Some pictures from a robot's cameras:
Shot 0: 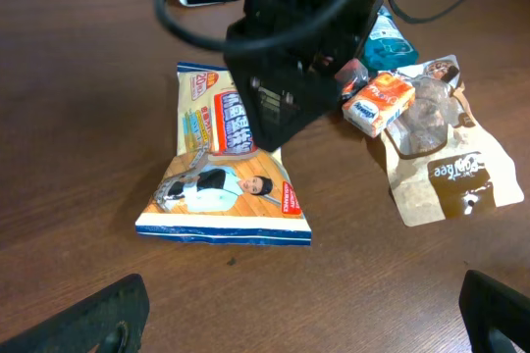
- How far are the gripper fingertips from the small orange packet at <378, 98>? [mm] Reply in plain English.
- approx 321 mm
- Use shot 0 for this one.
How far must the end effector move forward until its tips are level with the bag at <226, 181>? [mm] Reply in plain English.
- The bag at <226, 181> is 165 mm ahead.
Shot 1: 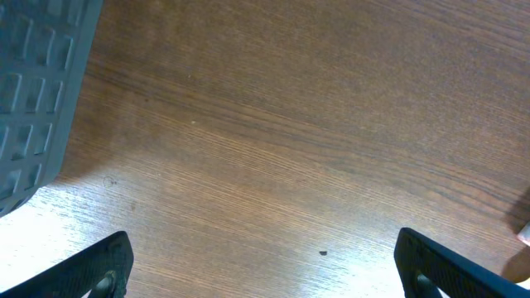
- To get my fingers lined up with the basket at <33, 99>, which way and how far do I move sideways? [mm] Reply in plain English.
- Looks like 176 mm to the left.
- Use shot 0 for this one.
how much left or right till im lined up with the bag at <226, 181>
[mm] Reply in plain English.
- Roughly 65 mm to the left.
